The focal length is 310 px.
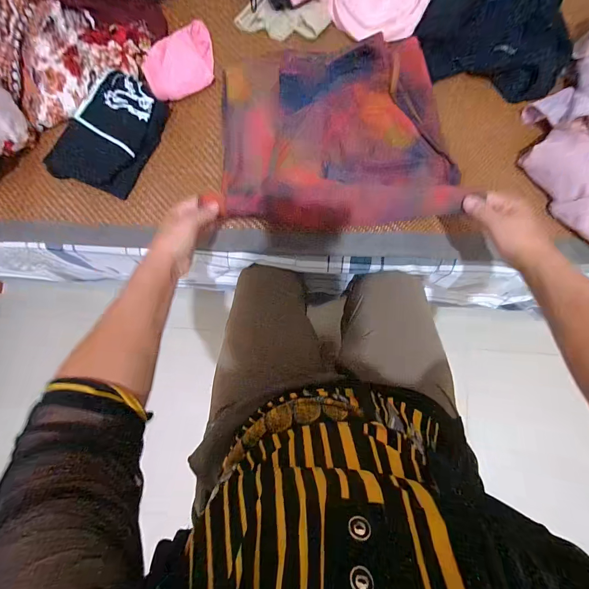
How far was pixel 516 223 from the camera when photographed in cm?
37.3

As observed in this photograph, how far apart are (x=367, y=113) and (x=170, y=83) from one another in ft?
1.219

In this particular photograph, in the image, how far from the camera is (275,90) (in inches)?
22.58

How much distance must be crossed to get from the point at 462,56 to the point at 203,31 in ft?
1.601

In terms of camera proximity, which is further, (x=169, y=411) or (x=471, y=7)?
(x=169, y=411)

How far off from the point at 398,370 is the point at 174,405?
0.768 metres

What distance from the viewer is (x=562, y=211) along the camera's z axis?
512mm

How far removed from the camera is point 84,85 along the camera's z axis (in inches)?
22.69

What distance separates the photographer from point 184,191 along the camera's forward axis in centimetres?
58.7

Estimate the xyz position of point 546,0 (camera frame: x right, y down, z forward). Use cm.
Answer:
(41.4, -48.3, 51.5)

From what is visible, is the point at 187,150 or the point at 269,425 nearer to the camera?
the point at 269,425

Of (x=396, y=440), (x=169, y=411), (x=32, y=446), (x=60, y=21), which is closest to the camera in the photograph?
(x=32, y=446)

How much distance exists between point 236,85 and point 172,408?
0.891 m

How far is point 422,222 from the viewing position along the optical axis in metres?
0.547

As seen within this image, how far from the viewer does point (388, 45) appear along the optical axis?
1.793 feet

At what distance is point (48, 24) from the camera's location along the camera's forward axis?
22.38 inches

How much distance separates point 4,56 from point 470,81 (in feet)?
2.781

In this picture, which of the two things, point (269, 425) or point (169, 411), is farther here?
point (169, 411)

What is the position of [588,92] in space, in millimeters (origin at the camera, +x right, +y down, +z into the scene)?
(474, -326, 505)

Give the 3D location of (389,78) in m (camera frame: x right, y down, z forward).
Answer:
(0.166, -0.376, 0.546)

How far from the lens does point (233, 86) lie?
58.8 centimetres

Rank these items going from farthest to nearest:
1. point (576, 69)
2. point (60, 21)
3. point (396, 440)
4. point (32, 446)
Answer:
point (60, 21) → point (576, 69) → point (396, 440) → point (32, 446)

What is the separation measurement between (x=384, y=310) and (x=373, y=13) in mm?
529
